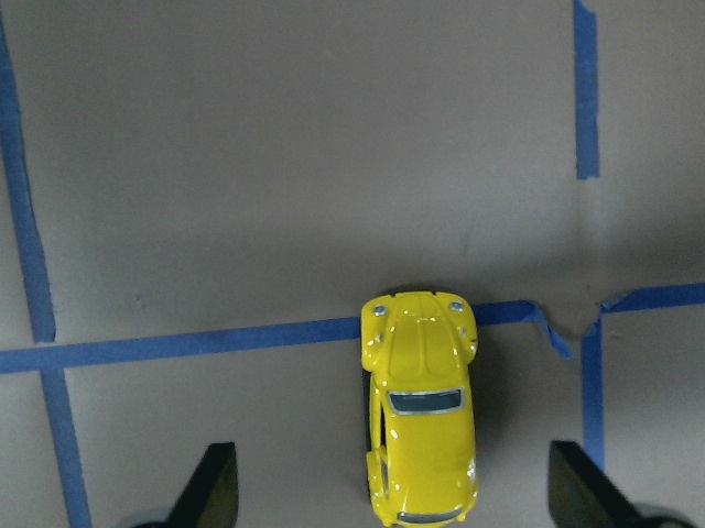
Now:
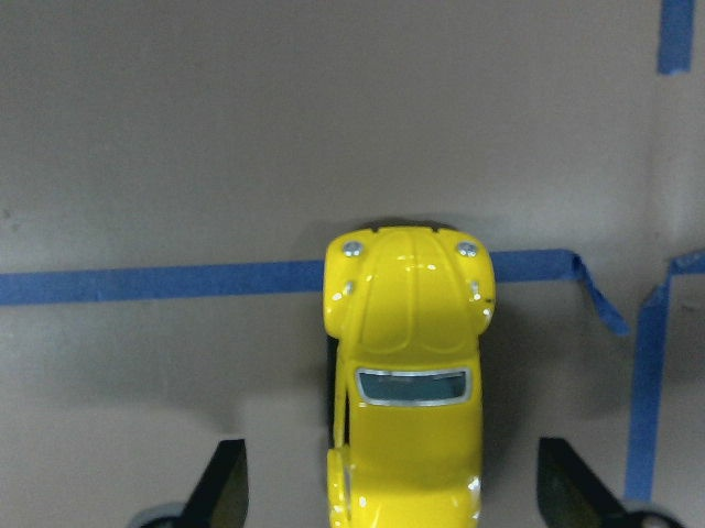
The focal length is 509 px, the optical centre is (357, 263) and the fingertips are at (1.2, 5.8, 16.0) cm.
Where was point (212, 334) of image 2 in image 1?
[279, 374]
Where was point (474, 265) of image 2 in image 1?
[461, 317]
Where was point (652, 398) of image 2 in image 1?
[597, 403]
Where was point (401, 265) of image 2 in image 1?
[413, 319]
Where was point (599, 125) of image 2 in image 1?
[541, 216]
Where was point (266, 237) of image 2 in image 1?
[316, 303]
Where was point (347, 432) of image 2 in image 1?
[383, 436]
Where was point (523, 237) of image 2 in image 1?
[496, 293]
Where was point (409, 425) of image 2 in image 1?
[425, 427]
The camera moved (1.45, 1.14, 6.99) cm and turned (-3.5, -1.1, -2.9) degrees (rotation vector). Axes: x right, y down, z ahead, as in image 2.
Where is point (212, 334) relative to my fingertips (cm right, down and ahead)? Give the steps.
Match in image 1: (279, 374)
Lens distortion: small
Without the rotation = (279, 374) rotated by (3.5, 1.1, 2.9) degrees = (285, 338)
Shift in x = 285 - 212 = 73 px
Pixels from centre = 285 - 357 = -72 px
Depth = (focal length * move right - pixels from centre * move ahead) / shift = (509 * 1.45 - (-72) * 6.99) / 73 = (738.05 - (-503.28)) / 73 = 1241.33 / 73 = 17.0 cm
Right of the camera = (x - centre x) * depth / focal length = (212 - 357) * 17.0 / 509 = -4.8 cm
Down from the camera = (y - centre y) * depth / focal length = (334 - 263) * 17.0 / 509 = 2.4 cm
Offset = (right, down, depth) - fingertips = (-4.8, 2.4, 17.0) - (1.2, 5.8, 16.0) = (-6.0, -3.4, 1.0) cm
Between the fingers? no
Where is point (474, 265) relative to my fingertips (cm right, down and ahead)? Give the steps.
Match in image 1: (461, 317)
Lens distortion: small
Without the rotation = (461, 317) rotated by (3.5, 1.1, 2.9) degrees = (469, 291)
Shift in y = 291 - 265 = 26 px
Pixels from centre = 291 - 263 = 28 px
Depth = (focal length * move down - pixels from centre * move ahead) / shift = (509 * 1.14 - 28 * 6.99) / 26 = (580.26 - 195.72) / 26 = 384.54 / 26 = 14.8 cm
Right of the camera = (x - centre x) * depth / focal length = (474 - 357) * 14.8 / 509 = 3.4 cm
Down from the camera = (y - centre y) * depth / focal length = (265 - 263) * 14.8 / 509 = 0.1 cm
Offset = (right, down, depth) - fingertips = (3.4, 0.1, 14.8) - (1.2, 5.8, 16.0) = (2.2, -5.7, -1.2) cm
Between the fingers? no
